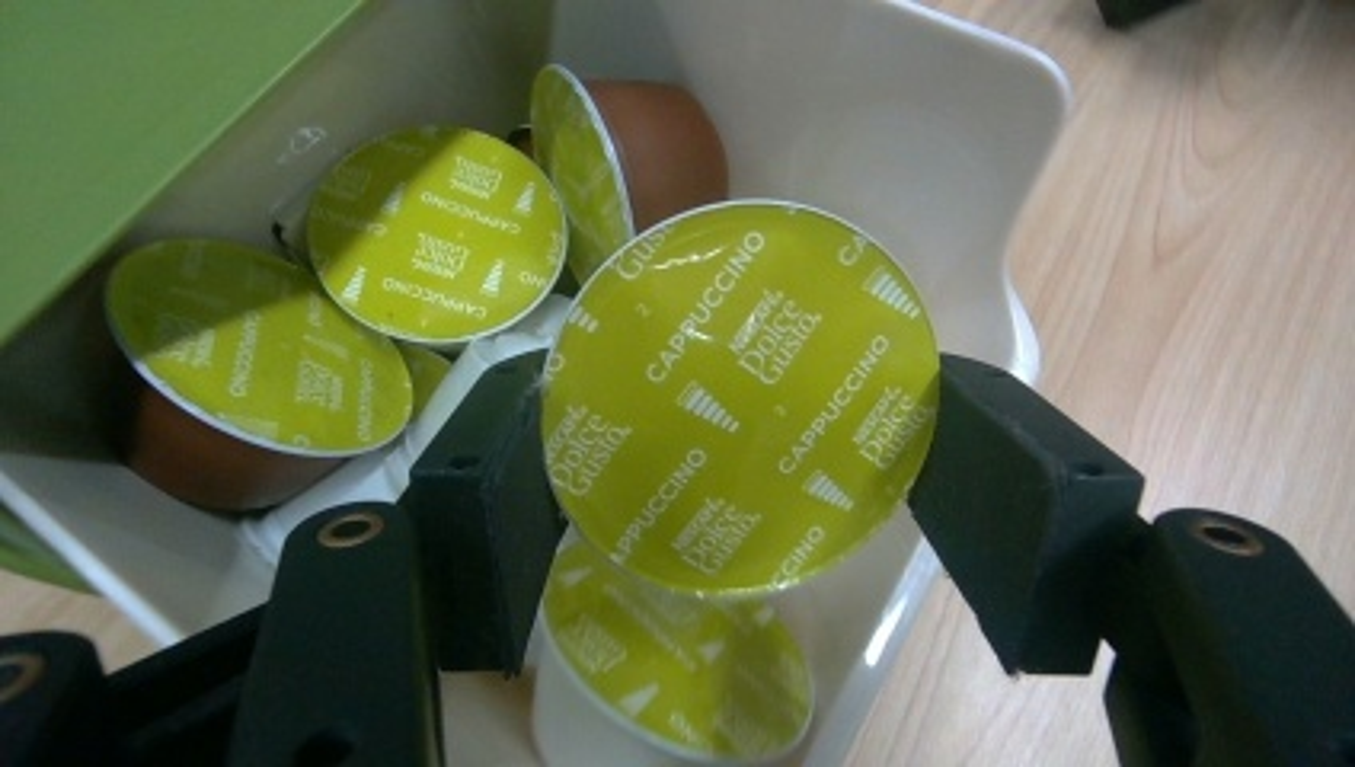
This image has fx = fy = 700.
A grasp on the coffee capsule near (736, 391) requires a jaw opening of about 2.1 inches.
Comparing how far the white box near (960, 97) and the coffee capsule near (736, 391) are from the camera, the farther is the white box.
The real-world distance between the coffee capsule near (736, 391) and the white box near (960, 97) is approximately 3.1 inches.
